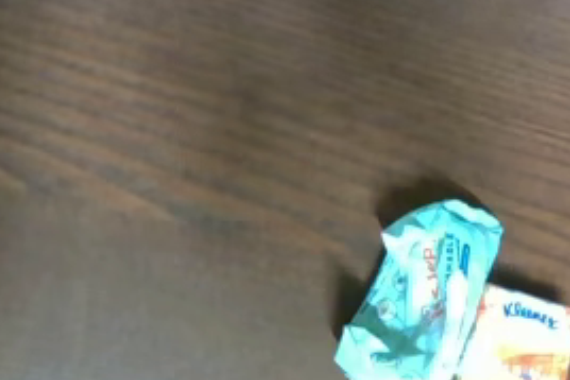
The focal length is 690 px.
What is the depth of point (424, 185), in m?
0.371
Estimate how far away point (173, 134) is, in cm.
35.0
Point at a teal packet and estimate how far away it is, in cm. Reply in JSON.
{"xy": [398, 357], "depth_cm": 31.4}
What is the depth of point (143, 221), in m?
0.342
